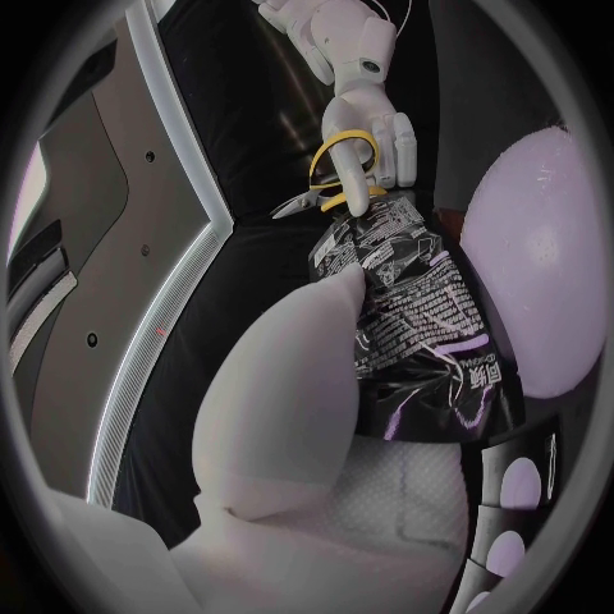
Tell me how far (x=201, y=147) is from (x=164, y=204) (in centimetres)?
49.8

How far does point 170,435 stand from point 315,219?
4.872 feet

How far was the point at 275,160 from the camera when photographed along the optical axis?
1132 millimetres

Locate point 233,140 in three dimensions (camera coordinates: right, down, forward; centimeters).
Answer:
(-58.6, -103.3, 103.5)

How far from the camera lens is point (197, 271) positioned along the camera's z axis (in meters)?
1.32

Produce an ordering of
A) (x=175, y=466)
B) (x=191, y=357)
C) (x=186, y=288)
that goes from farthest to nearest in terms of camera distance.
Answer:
(x=186, y=288)
(x=191, y=357)
(x=175, y=466)

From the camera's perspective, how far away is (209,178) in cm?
121.9

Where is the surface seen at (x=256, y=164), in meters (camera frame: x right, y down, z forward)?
(-0.418, -0.904, 1.167)

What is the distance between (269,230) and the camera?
1377 mm

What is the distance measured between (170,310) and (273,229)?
0.99m

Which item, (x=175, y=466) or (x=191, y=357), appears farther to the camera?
(x=191, y=357)

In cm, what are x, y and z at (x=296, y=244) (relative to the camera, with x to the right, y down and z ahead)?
(-8.9, -33.9, 116.1)

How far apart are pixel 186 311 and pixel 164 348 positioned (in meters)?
0.30

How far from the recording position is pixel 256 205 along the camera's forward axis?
1446 millimetres

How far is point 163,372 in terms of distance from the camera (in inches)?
36.32

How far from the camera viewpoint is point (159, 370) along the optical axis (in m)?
0.95

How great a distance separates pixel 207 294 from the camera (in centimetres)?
119.6

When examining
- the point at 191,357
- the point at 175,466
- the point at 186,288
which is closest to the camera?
the point at 175,466

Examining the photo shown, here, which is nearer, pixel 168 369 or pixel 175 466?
pixel 175 466

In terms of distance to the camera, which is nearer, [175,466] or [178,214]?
[175,466]

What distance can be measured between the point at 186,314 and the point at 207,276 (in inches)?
12.46

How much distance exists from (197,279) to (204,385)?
854mm

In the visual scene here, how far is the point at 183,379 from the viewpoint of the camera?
853mm
